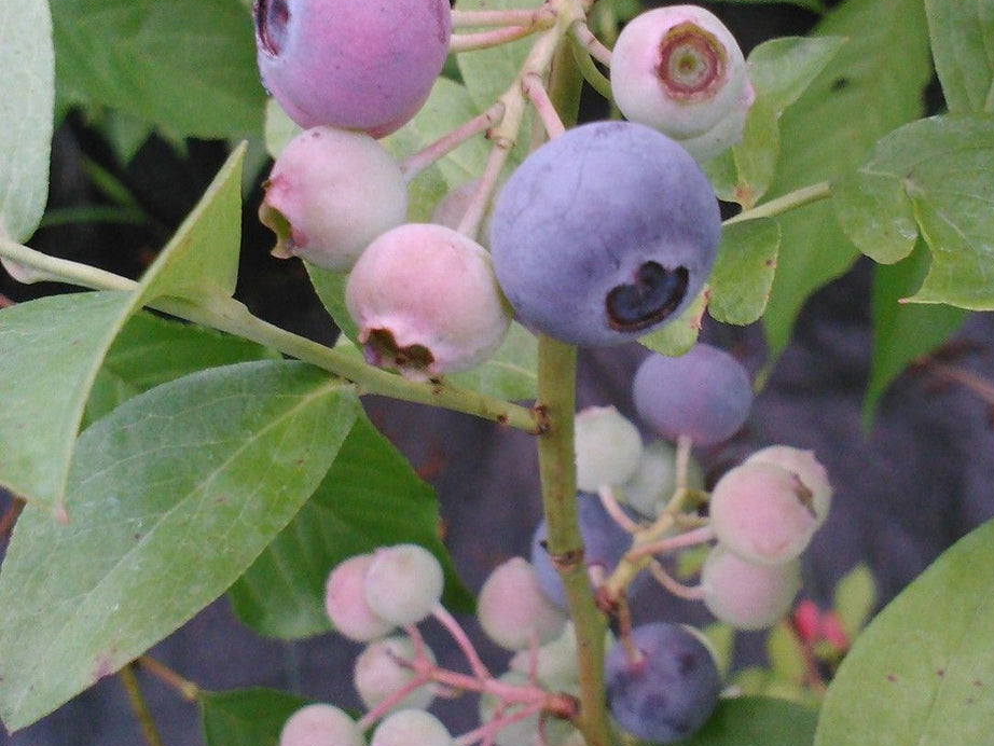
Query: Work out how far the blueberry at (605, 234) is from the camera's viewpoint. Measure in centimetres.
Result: 11.0 cm
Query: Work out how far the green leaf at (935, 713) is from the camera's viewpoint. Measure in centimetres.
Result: 15.6 cm
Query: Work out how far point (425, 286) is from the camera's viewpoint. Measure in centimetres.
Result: 11.4 cm
